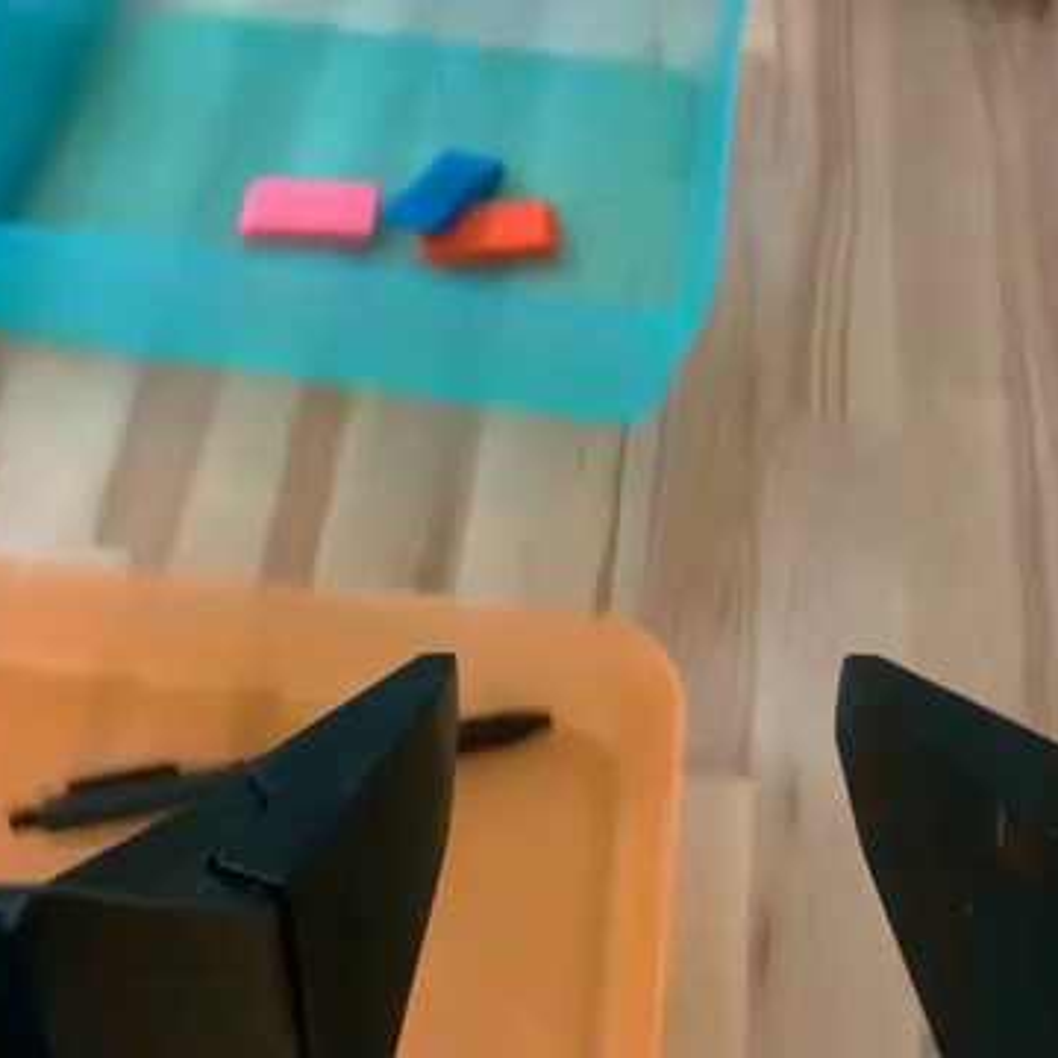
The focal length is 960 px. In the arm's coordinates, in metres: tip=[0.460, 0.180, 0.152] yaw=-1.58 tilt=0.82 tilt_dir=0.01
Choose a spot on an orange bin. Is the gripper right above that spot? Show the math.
Orange bin: at (603, 853)
Going straight down, the gripper lands at: (638, 884)
Offset right in the image ≈ -0.009 m
Offset up in the image ≈ 0.008 m
Image right, in the arm's axes = (cos(yaw), sin(yaw)) = (cos(-1.58), sin(-1.58)) = (-0.009, -1.000)
Image up, in the arm's axes = (-sin(yaw), cos(yaw)) = (1.000, -0.009)
Move = offset right × image right + offset up × image up = -0.009 × (-0.009, -1.000) + 0.008 × (1.000, -0.009) = (0.008, 0.009) m
Goal = tip + move = (0.460, 0.180) + (0.008, 0.009) = (0.468, 0.189) m
Length of the move = √(0.008² + 0.009²) = 0.012 m
Lined up (within 0.02 m)? 0.012 < 0.02, so yes
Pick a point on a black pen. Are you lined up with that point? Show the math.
Black pen: at (145, 794)
Going straight down, the gripper lands at: (638, 884)
Offset right in the image ≈ -0.134 m
Offset up in the image ≈ 0.023 m
Image right, in the arm's axes = (cos(yaw), sin(yaw)) = (cos(-1.58), sin(-1.58)) = (-0.009, -1.000)
Image up, in the arm's axes = (-sin(yaw), cos(yaw)) = (1.000, -0.009)
Move = offset right × image right + offset up × image up = -0.134 × (-0.009, -1.000) + 0.023 × (1.000, -0.009) = (0.024, 0.134) m
Goal = tip + move = (0.460, 0.180) + (0.024, 0.134) = (0.484, 0.314) m
Length of the move = √(0.024² + 0.134²) = 0.136 m
Lined up (within 0.02 m)? 0.136 ≥ 0.02, so no
